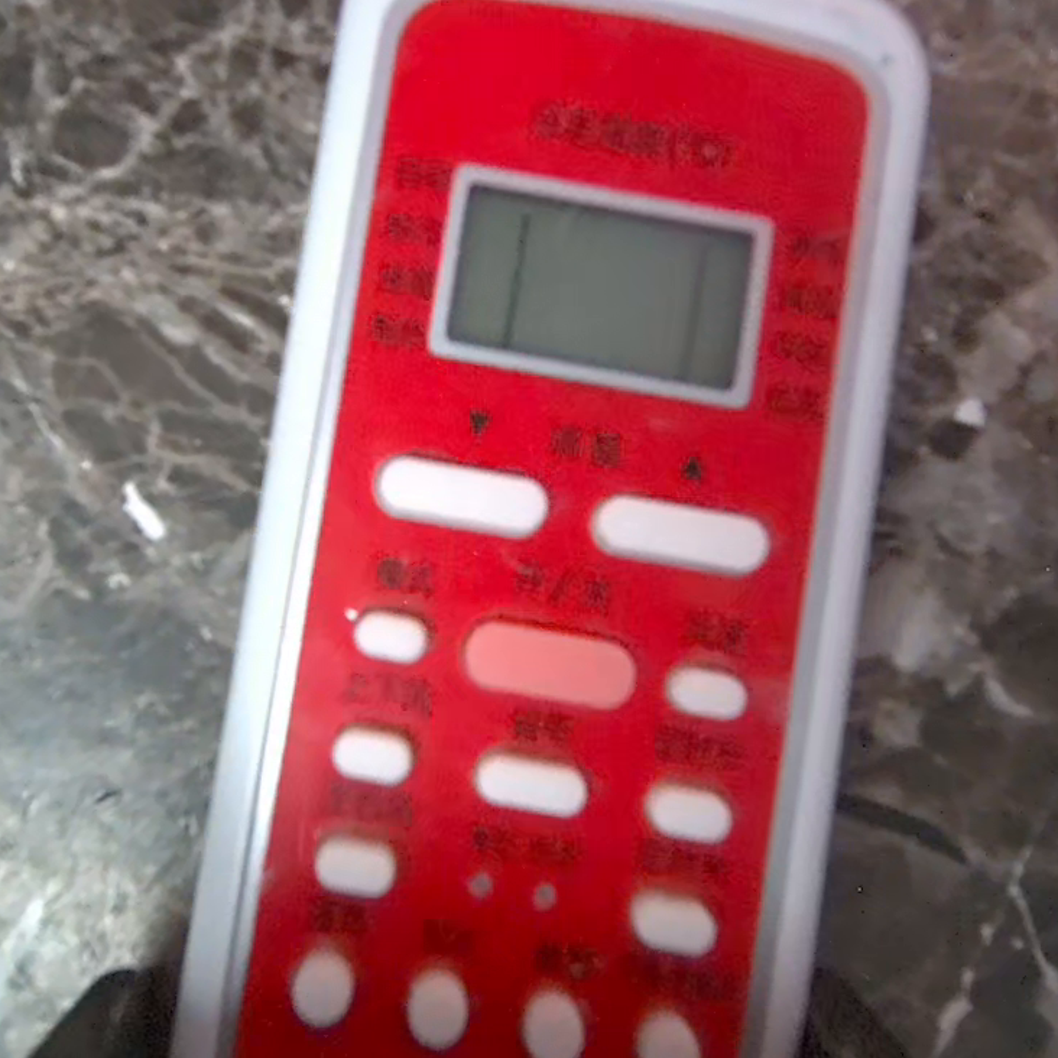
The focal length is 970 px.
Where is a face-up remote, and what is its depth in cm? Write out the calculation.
Position in the image: (513, 857)
Edge pixels: (246, 597), (844, 683)
Size in the image = √((844 − 246)² + (683 − 597)²) = 604 px
Real size ≈ 5.2 cm
Depth = focal length × real size ÷ size in the image = 970 × 5.2 ÷ 604 = 8.4 cm
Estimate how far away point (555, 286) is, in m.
0.084
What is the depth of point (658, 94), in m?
0.085
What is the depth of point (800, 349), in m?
0.084
